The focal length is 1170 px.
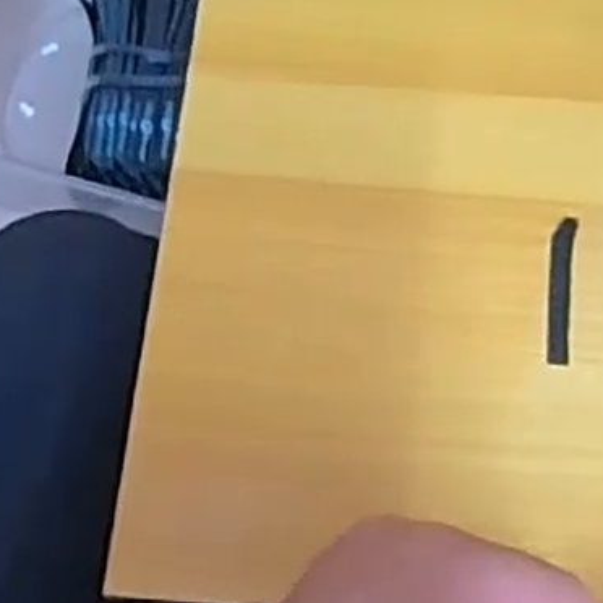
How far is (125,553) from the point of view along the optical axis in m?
0.420

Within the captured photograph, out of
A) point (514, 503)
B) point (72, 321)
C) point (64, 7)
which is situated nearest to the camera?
point (514, 503)

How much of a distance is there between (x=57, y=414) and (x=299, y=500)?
9.8 centimetres

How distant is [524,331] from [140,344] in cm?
14.7

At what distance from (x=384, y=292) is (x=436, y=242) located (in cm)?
3.1

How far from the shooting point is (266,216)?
18.36 inches

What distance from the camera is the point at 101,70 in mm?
969

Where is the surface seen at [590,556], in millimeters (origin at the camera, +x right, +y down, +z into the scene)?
(100, 88, 409)

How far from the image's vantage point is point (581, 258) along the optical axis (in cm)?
46.0

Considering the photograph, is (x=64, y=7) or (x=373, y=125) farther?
(x=64, y=7)

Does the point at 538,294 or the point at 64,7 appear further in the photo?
the point at 64,7

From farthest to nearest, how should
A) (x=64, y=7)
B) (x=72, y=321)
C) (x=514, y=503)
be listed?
(x=64, y=7)
(x=72, y=321)
(x=514, y=503)

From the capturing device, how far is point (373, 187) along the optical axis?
0.474 metres

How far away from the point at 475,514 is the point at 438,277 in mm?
94

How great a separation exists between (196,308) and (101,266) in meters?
0.044

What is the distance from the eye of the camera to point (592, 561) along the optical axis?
409mm

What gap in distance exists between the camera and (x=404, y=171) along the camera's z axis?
47.7 centimetres

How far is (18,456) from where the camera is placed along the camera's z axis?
446 millimetres

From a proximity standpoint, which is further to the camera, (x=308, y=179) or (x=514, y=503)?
(x=308, y=179)

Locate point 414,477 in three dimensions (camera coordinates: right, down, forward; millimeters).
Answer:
(40, 62, 423)

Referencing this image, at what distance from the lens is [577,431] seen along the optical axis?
0.430 metres

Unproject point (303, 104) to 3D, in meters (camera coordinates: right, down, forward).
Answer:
(0.001, -0.082, 0.485)

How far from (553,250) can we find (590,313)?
2.9cm
